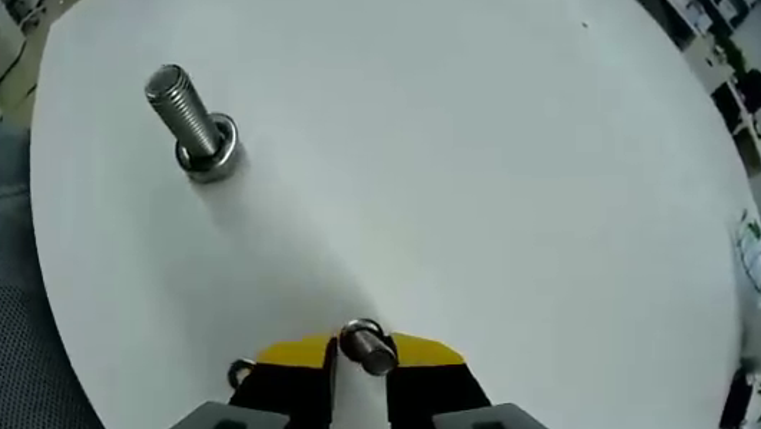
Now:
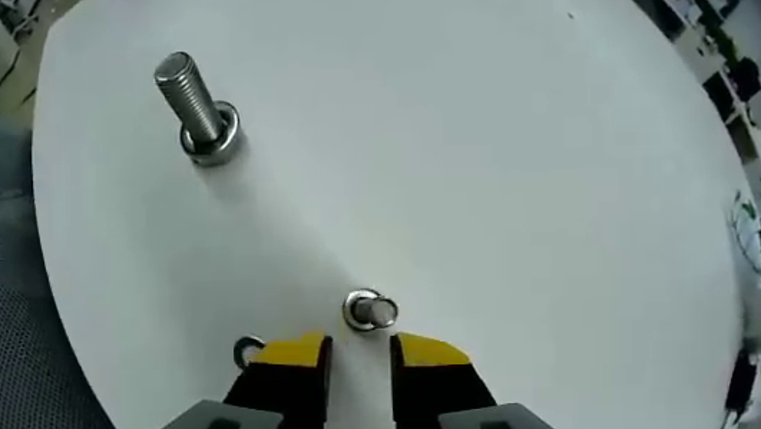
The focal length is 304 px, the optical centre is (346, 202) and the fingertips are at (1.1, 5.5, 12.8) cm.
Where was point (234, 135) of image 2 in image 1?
[232, 149]
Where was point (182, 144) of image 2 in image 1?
[178, 159]
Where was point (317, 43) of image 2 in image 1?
[322, 49]
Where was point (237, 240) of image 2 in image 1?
[235, 256]
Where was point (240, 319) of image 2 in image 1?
[236, 333]
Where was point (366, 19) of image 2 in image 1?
[374, 23]
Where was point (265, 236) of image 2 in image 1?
[265, 252]
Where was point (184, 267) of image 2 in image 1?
[181, 281]
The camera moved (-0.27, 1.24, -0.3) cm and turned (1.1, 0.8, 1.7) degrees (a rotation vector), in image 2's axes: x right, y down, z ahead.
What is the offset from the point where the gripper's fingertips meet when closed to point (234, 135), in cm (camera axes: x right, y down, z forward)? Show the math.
In image 1: (232, 149)
Lens distortion: too large to triangulate
Estimated depth ≈ 15.3 cm
Right of the camera ≈ -6.0 cm
Down from the camera ≈ -3.6 cm
Offset = (right, down, depth) - fingertips = (-6.0, -3.6, 15.3) - (1.1, 5.5, 12.8) = (-7.1, -9.1, 2.5) cm
Between the fingers? no
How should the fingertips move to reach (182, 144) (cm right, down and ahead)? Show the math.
In image 1: (178, 159)
Lens distortion: large, but it mostly cancels out here
With the camera's turn undone = (178, 159) rotated by (-1.1, -0.8, -1.7) degrees = (172, 170)
Shift in y = 170 - 144 = 26 px
Pixels from centre = 170 - 202 = -32 px
Depth = (focal length · move down - pixels from centre · move ahead) / shift = (304 · 1.24 - (-32) · (-0.3)) / 26 = (376.96 - 9.6) / 26 = 367.36 / 26 = 14.1 cm
Right of the camera ≈ -8.6 cm
Down from the camera ≈ -3.1 cm
Offset = (right, down, depth) - fingertips = (-8.6, -3.1, 14.1) - (1.1, 5.5, 12.8) = (-9.7, -8.6, 1.3) cm
Between the fingers? no
